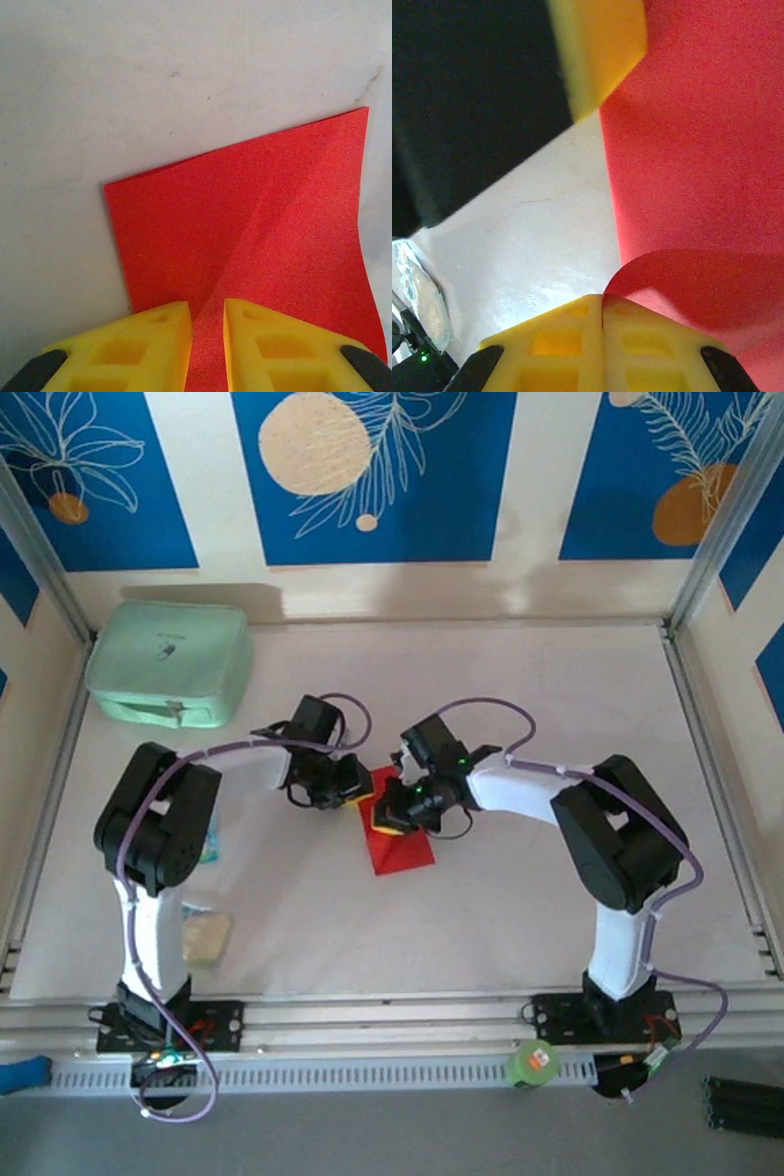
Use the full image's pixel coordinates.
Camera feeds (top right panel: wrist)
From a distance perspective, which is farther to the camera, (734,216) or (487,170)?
(734,216)

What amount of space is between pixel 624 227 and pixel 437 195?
0.07 meters

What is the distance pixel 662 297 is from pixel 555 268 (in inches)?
2.69

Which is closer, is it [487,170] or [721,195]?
[487,170]

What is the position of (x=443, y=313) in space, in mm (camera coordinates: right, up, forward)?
(-143, -116, 318)

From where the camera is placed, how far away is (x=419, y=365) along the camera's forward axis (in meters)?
0.38

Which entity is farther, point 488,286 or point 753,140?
point 488,286

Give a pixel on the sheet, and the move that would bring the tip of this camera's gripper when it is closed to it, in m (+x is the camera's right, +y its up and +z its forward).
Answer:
[747, 122], offset (0.036, 0.052, -0.014)

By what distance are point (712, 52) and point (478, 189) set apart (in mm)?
66

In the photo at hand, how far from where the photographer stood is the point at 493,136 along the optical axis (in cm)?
6.1

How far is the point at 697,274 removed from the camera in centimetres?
10.0

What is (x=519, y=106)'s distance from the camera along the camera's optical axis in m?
0.06

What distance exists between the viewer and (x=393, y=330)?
1.642 feet

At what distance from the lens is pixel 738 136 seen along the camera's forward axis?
83mm

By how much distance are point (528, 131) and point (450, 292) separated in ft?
0.90

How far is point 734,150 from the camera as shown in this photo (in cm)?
8.4

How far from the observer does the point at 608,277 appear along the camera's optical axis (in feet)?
0.45

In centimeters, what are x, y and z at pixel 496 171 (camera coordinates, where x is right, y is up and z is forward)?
(-1.8, 0.5, 6.3)
